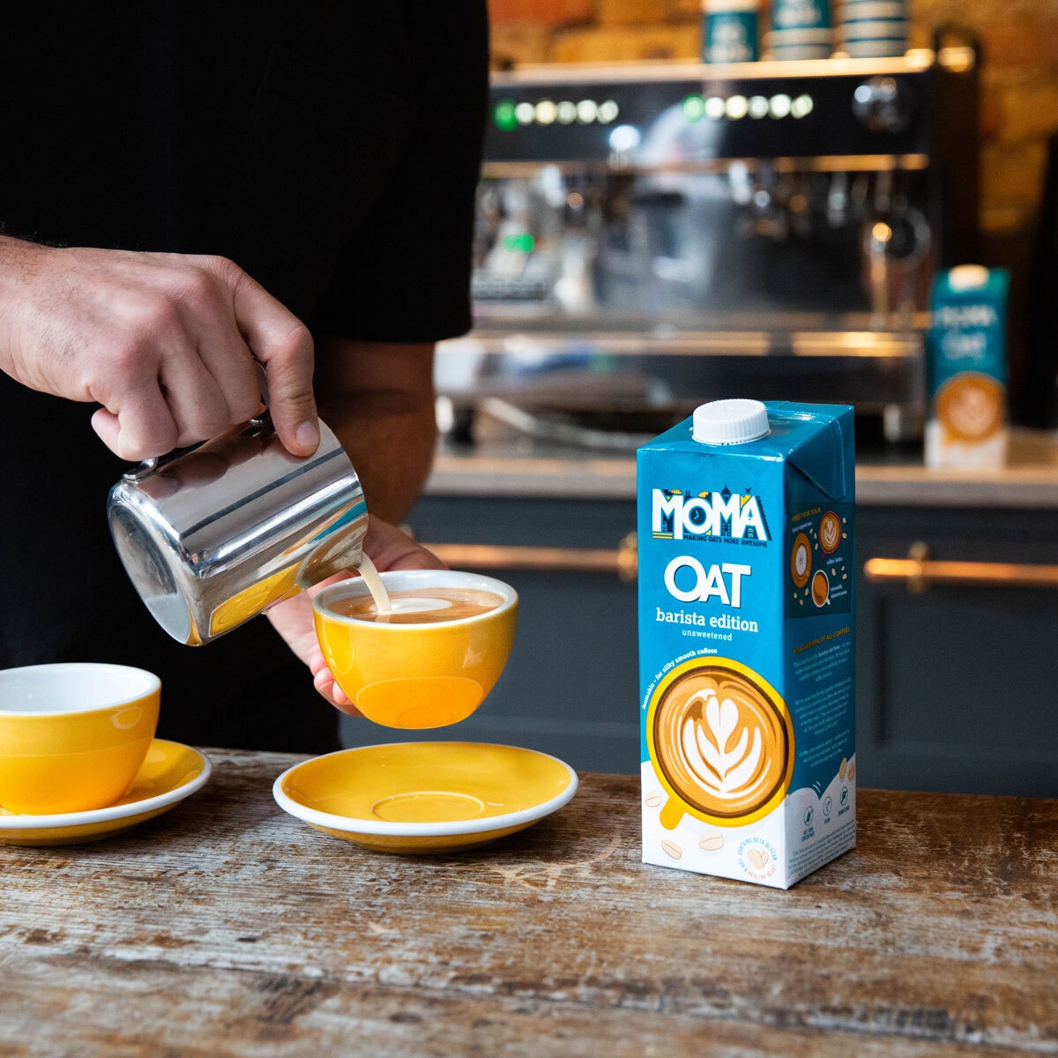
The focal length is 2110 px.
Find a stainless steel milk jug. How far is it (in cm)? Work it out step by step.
Position in the image: (236, 528)
Edge pixels: (123, 564), (359, 488)
Apparent size = √((359 − 123)² + (564 − 488)²) = 248 px
Real size ≈ 12.4 cm
Depth = focal length × real size / apparent size = 2110 × 12.4 / 248 = 105.5 cm
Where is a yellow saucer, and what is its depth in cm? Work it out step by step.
Position in the image: (424, 794)
Edge pixels: (276, 799), (575, 788)
Apparent size = √((575 − 276)² + (799 − 788)²) = 299 px
Real size ≈ 15.7 cm
Depth = focal length × real size / apparent size = 2110 × 15.7 / 299 = 110.8 cm
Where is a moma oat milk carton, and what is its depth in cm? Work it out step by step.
Position in the image: (747, 641)
Edge pixels: (747, 400), (747, 878)
Apparent size = 878 − 400 = 478 px
Real size ≈ 23.0 cm
Depth = focal length × real size / apparent size = 2110 × 23.0 / 478 = 101.5 cm
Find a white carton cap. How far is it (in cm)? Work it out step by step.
Position in the image: (730, 421)
Edge pixels: (694, 424), (767, 419)
Apparent size = √((767 − 694)² + (424 − 419)²) = 73 px
Real size ≈ 3.5 cm
Depth = focal length × real size / apparent size = 2110 × 3.5 / 73 = 101.2 cm
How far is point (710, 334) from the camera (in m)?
2.284
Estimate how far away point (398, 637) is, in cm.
106.1
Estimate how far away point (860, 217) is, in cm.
230.3
